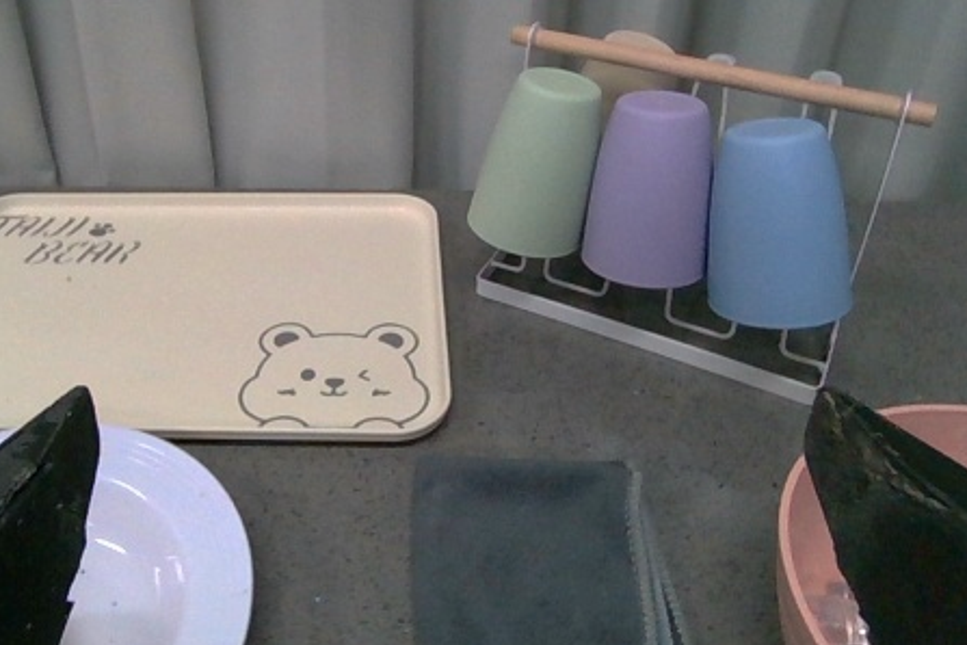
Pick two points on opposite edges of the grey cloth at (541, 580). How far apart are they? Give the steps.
True span ≈ 11.9 cm
Edges: (414, 580), (667, 580)
Span in pixels = 667 - 414 = 253 px
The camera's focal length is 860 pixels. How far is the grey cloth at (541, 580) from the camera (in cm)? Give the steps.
Distance from the camera = focal length * true span / span in pixels = 860 * 11.9 / 253 = 40.5 cm
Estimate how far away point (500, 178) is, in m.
0.563
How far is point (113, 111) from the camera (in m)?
0.716
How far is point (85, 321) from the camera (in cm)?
60.4
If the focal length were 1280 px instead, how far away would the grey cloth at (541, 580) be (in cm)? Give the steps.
Distance from the camera = focal length * true span / span in pixels = 1280 * 11.9 / 253 = 60.2 cm
